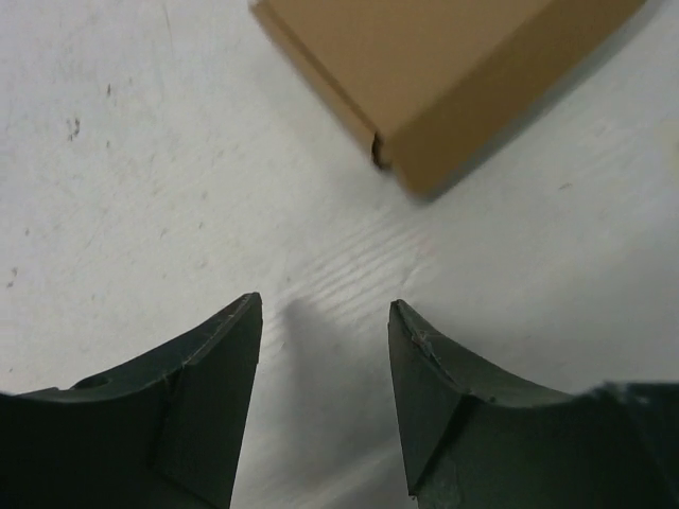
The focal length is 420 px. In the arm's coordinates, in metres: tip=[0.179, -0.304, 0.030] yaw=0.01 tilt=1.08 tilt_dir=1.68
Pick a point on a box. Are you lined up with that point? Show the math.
Box: at (422, 79)
Going straight down, the gripper lands at: (335, 311)
Offset right in the image ≈ 0.038 m
Offset up in the image ≈ 0.078 m
Image right, in the arm's axes = (cos(yaw), sin(yaw)) = (cos(0.01), sin(0.01)) = (1.000, 0.010)
Image up, in the arm's axes = (-sin(yaw), cos(yaw)) = (-0.010, 1.000)
Move = offset right × image right + offset up × image up = 0.038 × (1.000, 0.010) + 0.078 × (-0.010, 1.000) = (0.037, 0.078) m
Target = tip + move = (0.179, -0.304) + (0.037, 0.078) = (0.216, -0.226) m
Length of the move = √(0.037² + 0.078²) = 0.086 m
Lined up (within 0.02 m)? 0.086 ≥ 0.02, so no
